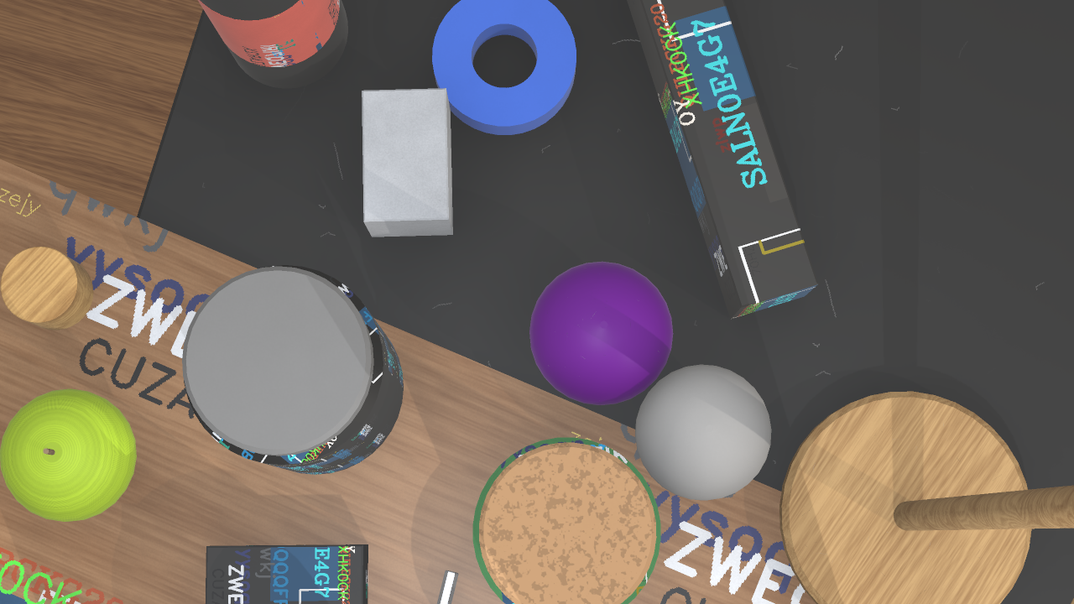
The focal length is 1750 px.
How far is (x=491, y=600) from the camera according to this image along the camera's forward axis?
2.723 feet

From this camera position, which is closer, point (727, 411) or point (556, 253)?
point (727, 411)

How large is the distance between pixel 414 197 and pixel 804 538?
0.242 meters

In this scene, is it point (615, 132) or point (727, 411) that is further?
point (615, 132)

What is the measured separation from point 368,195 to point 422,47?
96mm

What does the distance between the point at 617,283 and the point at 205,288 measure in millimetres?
205

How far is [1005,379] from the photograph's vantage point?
84.7 cm

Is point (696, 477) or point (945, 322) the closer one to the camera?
point (696, 477)

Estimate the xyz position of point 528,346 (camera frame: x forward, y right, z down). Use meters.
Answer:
(0.848, -0.004, 0.022)

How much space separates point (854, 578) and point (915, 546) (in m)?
0.033

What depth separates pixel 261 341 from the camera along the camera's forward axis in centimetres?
70.6

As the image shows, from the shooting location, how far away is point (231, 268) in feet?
2.791

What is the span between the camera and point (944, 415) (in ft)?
2.716

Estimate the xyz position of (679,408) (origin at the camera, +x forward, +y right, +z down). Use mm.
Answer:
(784, 64, 48)

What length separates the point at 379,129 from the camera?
2.684ft

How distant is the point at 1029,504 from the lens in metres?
0.596

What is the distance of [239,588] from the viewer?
804 millimetres
